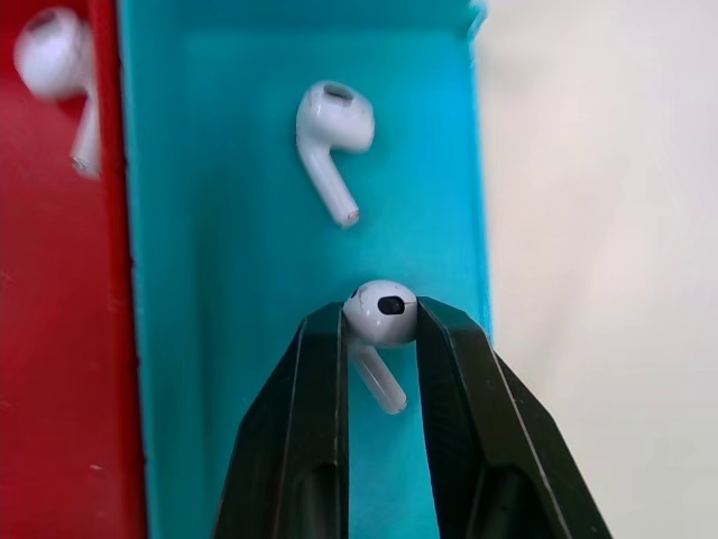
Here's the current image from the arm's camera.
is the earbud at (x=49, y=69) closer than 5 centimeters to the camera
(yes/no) no
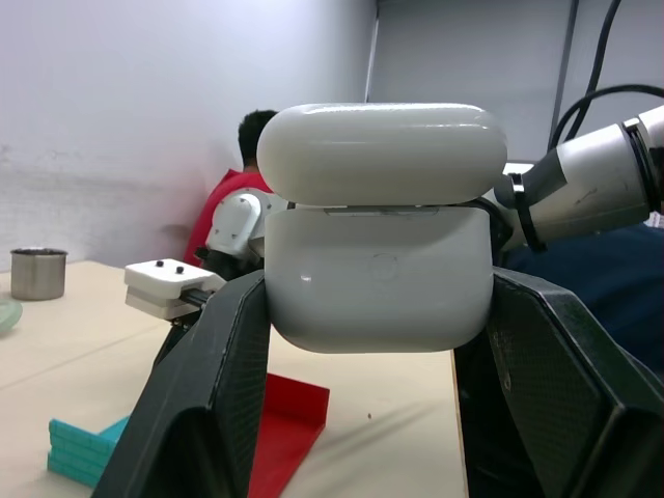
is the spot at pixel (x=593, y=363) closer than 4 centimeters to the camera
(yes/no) no
